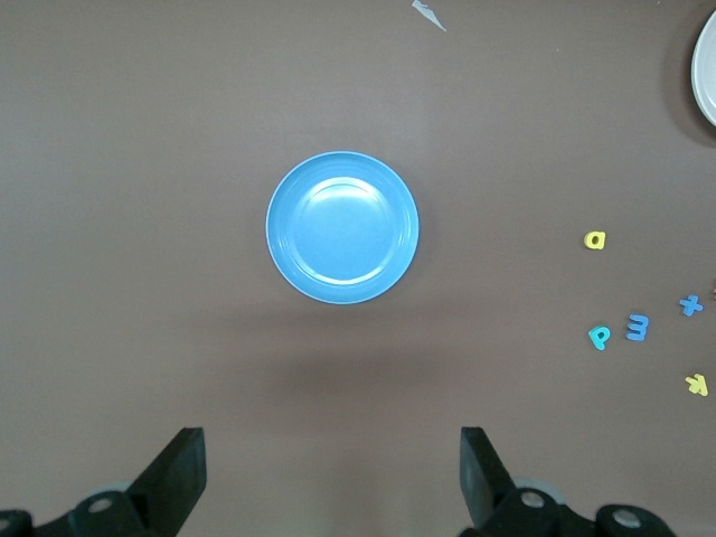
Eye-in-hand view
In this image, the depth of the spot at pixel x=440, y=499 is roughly 65 centimetres.
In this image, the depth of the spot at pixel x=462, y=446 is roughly 15 centimetres.
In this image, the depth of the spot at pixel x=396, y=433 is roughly 63 centimetres.
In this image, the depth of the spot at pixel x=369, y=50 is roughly 55 centimetres.
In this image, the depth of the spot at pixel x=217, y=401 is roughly 62 centimetres.
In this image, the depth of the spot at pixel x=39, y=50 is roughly 54 centimetres.
